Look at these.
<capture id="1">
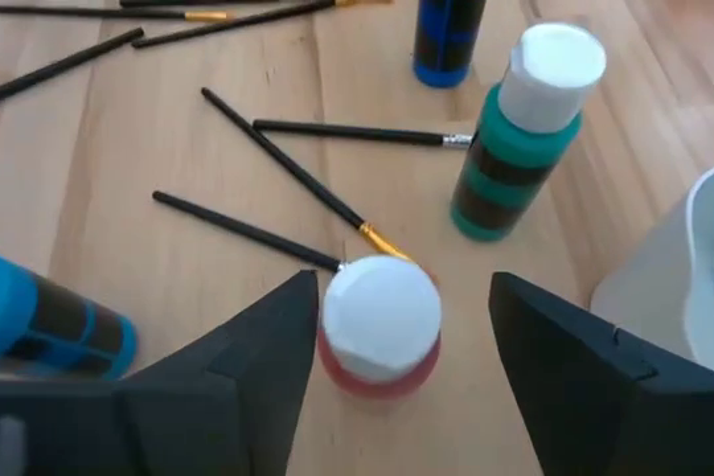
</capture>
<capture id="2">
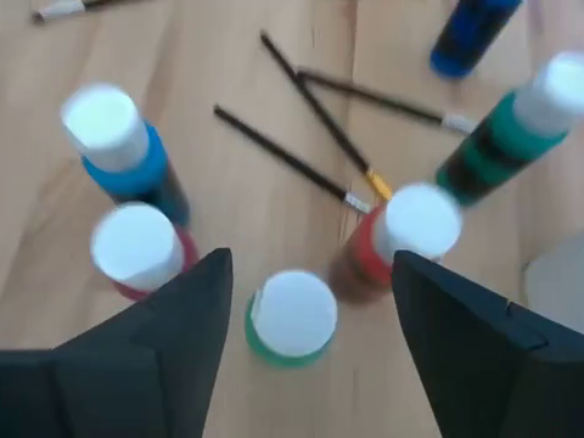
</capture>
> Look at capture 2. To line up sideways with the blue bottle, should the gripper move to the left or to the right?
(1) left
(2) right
(1) left
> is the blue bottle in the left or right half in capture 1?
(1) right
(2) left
(2) left
